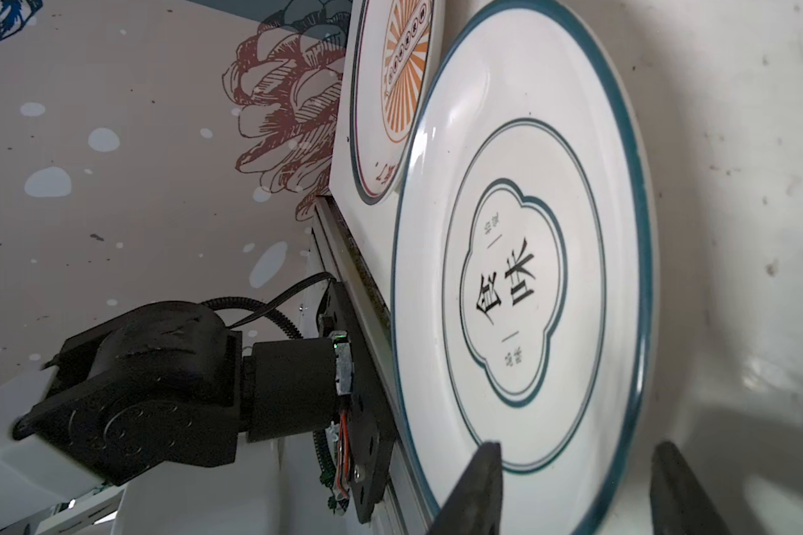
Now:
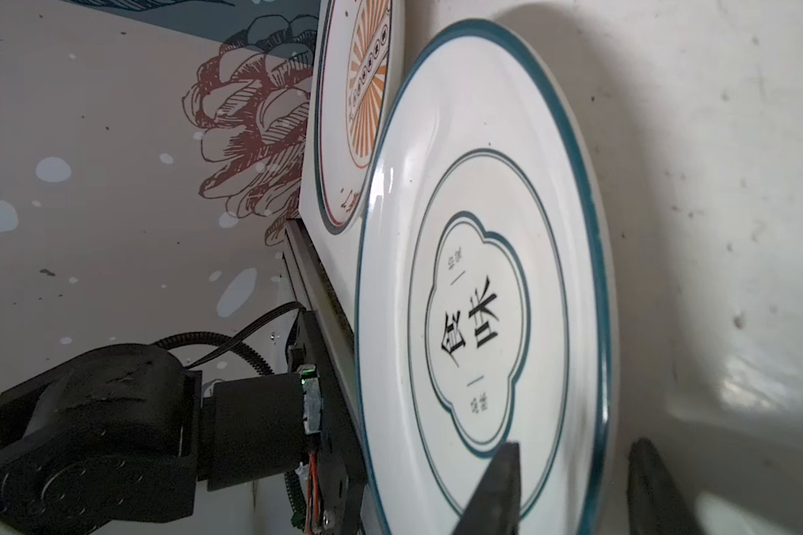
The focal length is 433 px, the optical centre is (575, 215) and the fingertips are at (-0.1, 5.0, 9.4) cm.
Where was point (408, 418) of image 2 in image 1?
[442, 374]
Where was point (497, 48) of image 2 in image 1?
[546, 19]
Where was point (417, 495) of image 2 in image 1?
[453, 440]
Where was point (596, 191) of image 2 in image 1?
[643, 154]
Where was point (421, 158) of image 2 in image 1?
[461, 129]
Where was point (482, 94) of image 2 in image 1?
[526, 65]
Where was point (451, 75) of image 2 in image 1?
[496, 47]
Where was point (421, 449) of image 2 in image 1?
[454, 402]
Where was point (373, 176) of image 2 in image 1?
[412, 147]
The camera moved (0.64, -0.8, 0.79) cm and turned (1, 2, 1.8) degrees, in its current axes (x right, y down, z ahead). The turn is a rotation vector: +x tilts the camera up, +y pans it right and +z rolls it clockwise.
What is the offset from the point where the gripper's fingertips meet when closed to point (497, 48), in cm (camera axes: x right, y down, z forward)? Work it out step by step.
Same point in image 1: (546, 19)
Lens distortion: small
Corrected for the turn = (546, 19) rotated by (-1, -2, -1.8) degrees = (525, 29)
Disparity in x = 525 - 497 = 28 px
Pixels from centre = 525 - 575 = -50 px
Depth = (focal length · move right - pixels from centre · move ahead) / disparity = (433 · 0.64 - (-50) · 0.79) / 28 = (277.12 - (-39.5)) / 28 = 316.62 / 28 = 11.3 cm
Right of the camera ≈ -2.0 cm
Down from the camera ≈ -4.1 cm
Offset = (right, down, depth) - fingertips = (-2.0, -4.1, 11.3) - (-0.1, 5.0, 9.4) = (-1.9, -9.1, 1.9) cm
Between the fingers? no
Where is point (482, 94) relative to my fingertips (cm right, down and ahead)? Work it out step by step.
Same point in image 1: (526, 65)
Lens distortion: small
Corrected for the turn = (526, 65) rotated by (-1, -2, -1.8) degrees = (506, 75)
Disparity in x = 506 - 482 = 24 px
Pixels from centre = 506 - 575 = -69 px
Depth = (focal length · move right - pixels from centre · move ahead) / disparity = (433 · 0.64 - (-69) · 0.79) / 24 = (277.12 - (-54.51)) / 24 = 331.63 / 24 = 13.8 cm
Right of the camera ≈ -3.0 cm
Down from the camera ≈ -3.6 cm
Offset = (right, down, depth) - fingertips = (-3.0, -3.6, 13.8) - (-0.1, 5.0, 9.4) = (-2.9, -8.6, 4.4) cm
Between the fingers? no
